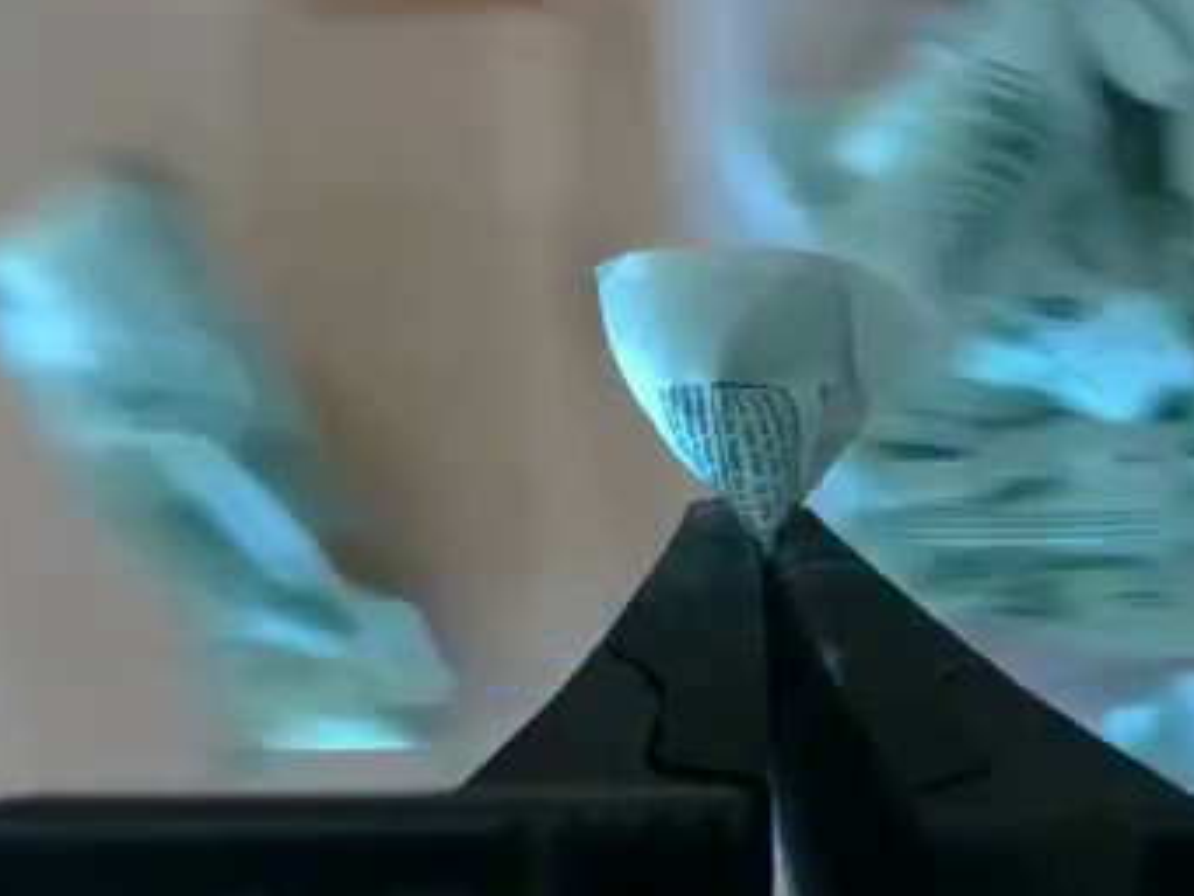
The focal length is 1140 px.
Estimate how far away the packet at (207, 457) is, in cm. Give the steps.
Real size ≈ 9.7 cm
Edge pixels: (36, 204), (402, 747)
Apparent size = √((402 − 36)² + (747 − 204)²) = 655 px
Distance = focal length × real size ÷ apparent size = 1140 × 9.7 ÷ 655 = 16.9 cm
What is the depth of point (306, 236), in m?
0.170
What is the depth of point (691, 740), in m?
0.064
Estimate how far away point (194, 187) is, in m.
0.168
